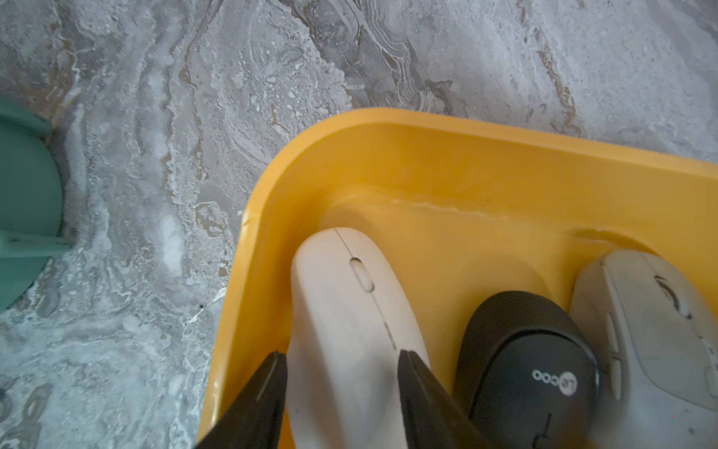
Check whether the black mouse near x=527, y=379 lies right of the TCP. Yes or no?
Yes.
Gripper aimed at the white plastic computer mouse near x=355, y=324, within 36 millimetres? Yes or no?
Yes.
